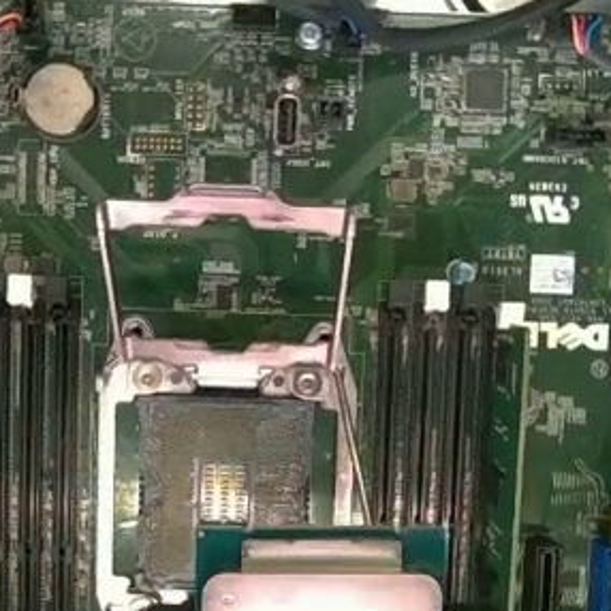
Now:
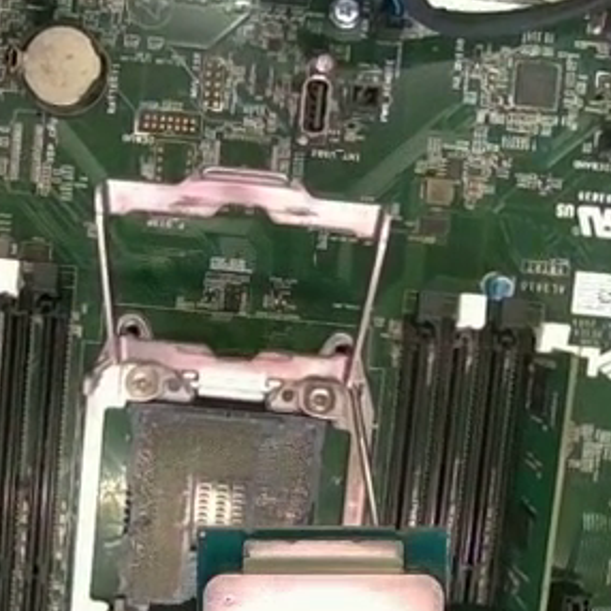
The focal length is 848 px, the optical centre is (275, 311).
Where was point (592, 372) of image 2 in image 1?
[552, 344]
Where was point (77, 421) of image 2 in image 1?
[92, 416]
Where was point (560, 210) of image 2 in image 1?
[514, 200]
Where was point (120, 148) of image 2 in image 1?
[115, 169]
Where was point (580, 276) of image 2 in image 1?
[535, 259]
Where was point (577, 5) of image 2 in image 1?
[518, 16]
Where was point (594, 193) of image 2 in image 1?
[544, 183]
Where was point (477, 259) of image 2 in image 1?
[442, 249]
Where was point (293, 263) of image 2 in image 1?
[276, 263]
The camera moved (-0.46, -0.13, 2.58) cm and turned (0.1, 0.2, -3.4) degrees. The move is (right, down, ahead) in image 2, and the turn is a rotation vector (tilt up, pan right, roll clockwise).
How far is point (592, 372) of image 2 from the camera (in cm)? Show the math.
In image 1: (552, 344)
Lens distortion: small
With the camera's turn undone = (552, 344) rotated by (-0.1, -0.2, 3.4) degrees = (546, 362)
Shift in x = 546 − 592 = -46 px
Pixels from centre = 546 − 275 = 271 px
Depth = (focal length × move right − pixels from centre × move ahead) ÷ shift = (848 × (-0.46) − 271 × 2.58) ÷ (-46) = (-390.08 − 699.18) ÷ (-46) = -1089.26 ÷ (-46) = 23.7 cm
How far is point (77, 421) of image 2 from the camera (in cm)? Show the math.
In image 1: (92, 416)
Lens distortion: small
With the camera's turn undone = (92, 416) rotated by (-0.1, -0.2, 3.4) degrees = (83, 406)
Shift in y = 406 − 421 = -15 px
Pixels from centre = 406 − 311 = 95 px
Depth = (focal length × move down − pixels from centre × move ahead) ÷ shift = (848 × (-0.13) − 95 × 2.58) ÷ (-15) = (-110.24 − 245.1) ÷ (-15) = -355.34 ÷ (-15) = 23.7 cm
